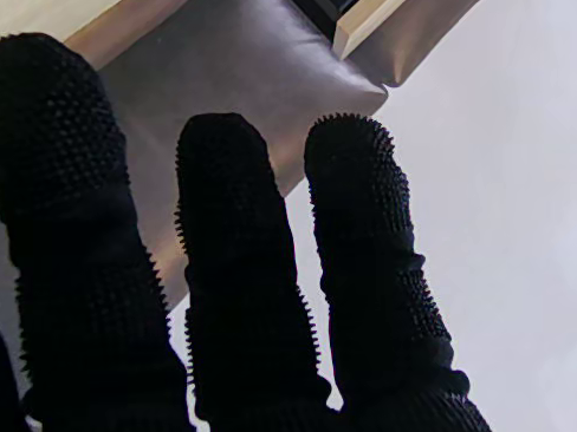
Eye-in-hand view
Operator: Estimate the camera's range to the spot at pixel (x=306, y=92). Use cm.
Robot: 57.8
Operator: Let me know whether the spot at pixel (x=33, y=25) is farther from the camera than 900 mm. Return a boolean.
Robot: false
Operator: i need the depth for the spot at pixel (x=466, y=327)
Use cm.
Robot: 56.3
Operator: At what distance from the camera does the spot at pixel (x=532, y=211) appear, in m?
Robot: 0.604
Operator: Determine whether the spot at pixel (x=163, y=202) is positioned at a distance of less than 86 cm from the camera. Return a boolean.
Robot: true
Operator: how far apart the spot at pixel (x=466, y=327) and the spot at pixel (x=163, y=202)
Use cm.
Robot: 27.7
